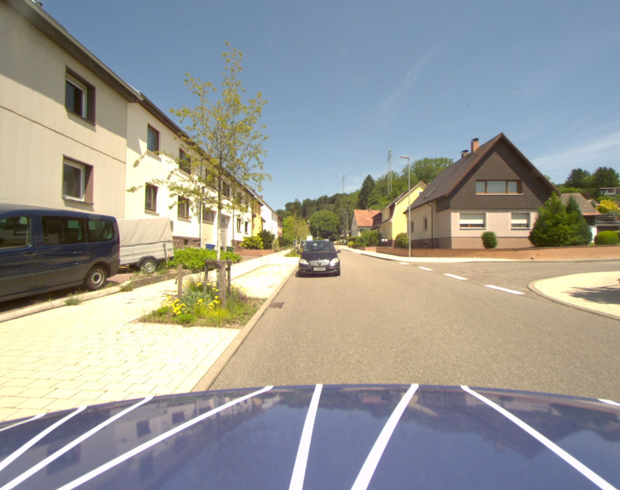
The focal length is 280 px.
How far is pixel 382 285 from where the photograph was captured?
32.6 ft

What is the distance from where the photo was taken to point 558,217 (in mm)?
19491

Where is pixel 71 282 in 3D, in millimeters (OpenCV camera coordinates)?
(-5169, 810, 6384)

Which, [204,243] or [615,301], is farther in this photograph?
[204,243]

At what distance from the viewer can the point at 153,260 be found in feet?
34.5

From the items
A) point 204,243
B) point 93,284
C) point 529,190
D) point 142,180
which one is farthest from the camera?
point 529,190

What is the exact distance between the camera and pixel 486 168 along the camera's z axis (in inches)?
902

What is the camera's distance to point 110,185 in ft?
36.4

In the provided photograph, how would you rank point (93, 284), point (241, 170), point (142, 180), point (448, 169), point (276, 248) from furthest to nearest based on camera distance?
point (276, 248), point (448, 169), point (142, 180), point (93, 284), point (241, 170)

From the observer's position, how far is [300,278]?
1219 cm

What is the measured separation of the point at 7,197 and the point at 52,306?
359 cm

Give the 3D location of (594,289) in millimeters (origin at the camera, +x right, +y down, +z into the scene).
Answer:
(8551, 1321, 8156)

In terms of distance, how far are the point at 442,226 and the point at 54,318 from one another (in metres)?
26.1

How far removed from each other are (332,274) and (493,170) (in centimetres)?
1941

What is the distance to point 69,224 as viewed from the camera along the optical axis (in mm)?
6390

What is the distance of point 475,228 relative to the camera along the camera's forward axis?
922 inches

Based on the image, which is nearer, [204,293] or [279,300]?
[204,293]

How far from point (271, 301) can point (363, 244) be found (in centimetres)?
4465

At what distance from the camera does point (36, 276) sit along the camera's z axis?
558 cm

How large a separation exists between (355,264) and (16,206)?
650 inches

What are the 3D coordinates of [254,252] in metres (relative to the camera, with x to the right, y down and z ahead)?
(-5.26, 0.75, 27.67)

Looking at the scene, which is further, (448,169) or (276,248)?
(276,248)

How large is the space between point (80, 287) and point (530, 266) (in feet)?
61.0
